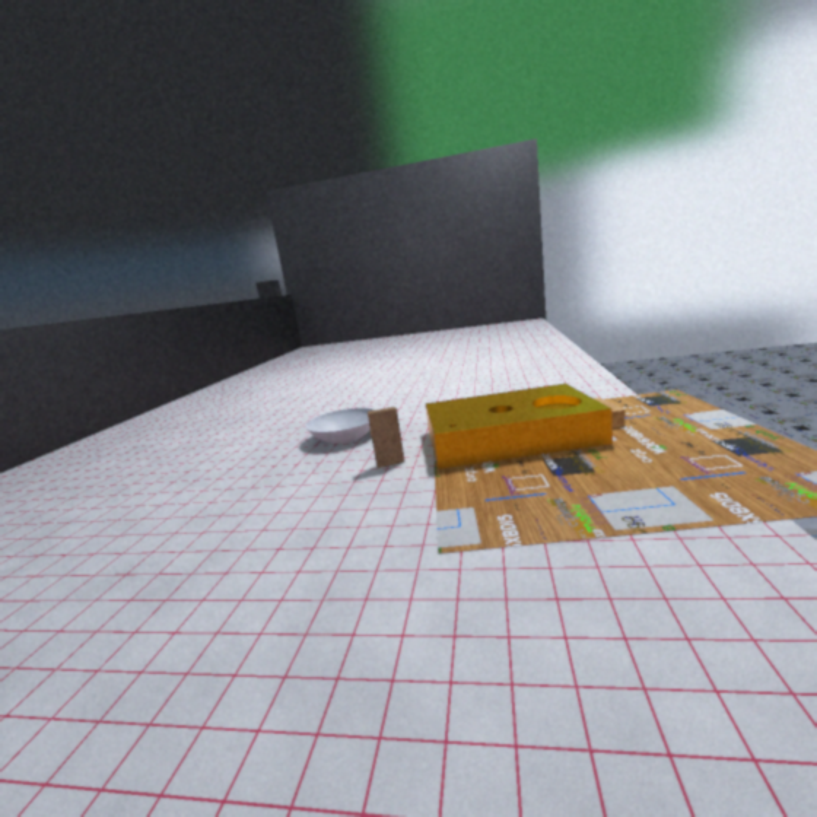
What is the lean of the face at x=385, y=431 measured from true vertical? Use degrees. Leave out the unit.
0
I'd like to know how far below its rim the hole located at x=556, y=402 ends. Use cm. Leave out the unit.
1
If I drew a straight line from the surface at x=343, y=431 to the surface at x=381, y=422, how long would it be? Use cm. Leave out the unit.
10
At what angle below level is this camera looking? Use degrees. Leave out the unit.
16
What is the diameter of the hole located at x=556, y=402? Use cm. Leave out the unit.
5
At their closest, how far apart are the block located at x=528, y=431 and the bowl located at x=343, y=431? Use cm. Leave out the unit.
7
